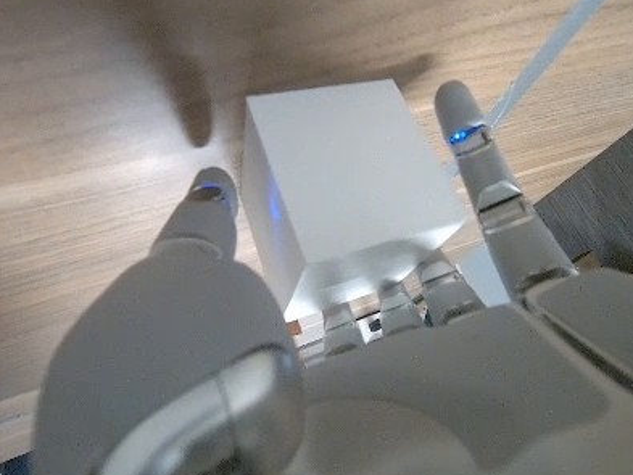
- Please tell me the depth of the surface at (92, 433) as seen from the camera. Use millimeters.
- Estimated at 51 millimeters.
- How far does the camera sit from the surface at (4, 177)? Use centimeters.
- It's about 12.4 centimeters away.
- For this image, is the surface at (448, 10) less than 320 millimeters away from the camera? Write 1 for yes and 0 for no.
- 1
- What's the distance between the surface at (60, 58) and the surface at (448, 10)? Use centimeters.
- Roughly 13.2 centimeters in a straight line.
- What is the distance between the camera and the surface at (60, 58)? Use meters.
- Approximately 0.099 meters.
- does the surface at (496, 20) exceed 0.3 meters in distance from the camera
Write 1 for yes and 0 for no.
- 0
